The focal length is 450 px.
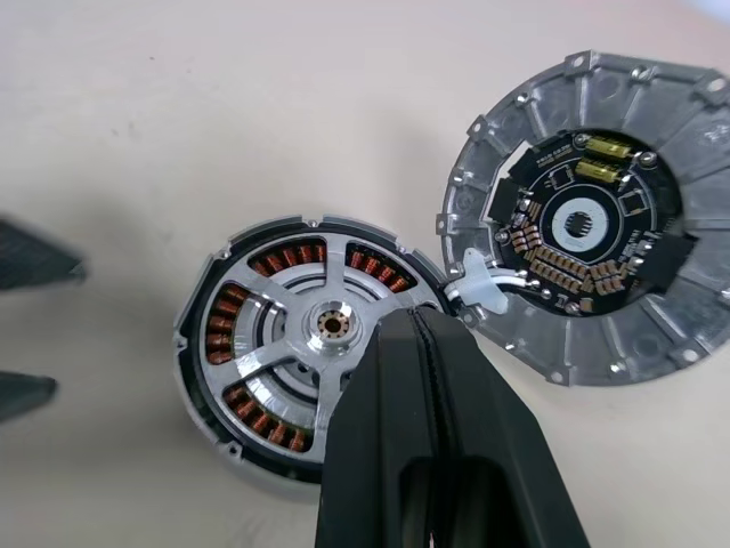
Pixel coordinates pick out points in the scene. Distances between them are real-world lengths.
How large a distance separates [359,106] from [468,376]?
0.207m

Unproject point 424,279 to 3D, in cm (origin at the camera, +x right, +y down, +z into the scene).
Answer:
(2.4, 0.2, 16.1)

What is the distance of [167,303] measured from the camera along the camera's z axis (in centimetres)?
16.7

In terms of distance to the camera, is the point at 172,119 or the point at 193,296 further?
the point at 172,119

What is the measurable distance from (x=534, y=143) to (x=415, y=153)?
10.4 centimetres

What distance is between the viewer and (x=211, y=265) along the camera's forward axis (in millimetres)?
143

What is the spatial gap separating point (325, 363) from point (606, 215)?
3.57 inches

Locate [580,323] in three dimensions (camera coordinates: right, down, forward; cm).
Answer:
(6.3, 1.4, 12.7)

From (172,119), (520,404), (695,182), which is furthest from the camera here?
(172,119)

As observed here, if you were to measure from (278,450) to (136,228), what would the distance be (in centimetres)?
11.3

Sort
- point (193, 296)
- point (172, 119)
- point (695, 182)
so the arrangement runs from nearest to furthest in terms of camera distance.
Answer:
1. point (695, 182)
2. point (193, 296)
3. point (172, 119)

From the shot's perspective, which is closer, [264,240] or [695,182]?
[695,182]

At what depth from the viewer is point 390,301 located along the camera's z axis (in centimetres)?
15.4

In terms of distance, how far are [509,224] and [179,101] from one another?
6.80 inches

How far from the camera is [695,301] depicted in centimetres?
10.8

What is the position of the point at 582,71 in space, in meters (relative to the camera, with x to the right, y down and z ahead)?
(0.061, -0.055, 0.121)

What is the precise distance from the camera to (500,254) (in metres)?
0.146

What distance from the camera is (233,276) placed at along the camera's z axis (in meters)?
0.141

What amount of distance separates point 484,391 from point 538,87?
0.103 metres

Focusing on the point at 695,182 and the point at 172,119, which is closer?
the point at 695,182

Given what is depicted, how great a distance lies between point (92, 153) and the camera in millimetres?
195

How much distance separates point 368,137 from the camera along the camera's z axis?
0.769 ft

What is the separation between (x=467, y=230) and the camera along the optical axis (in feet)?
0.499
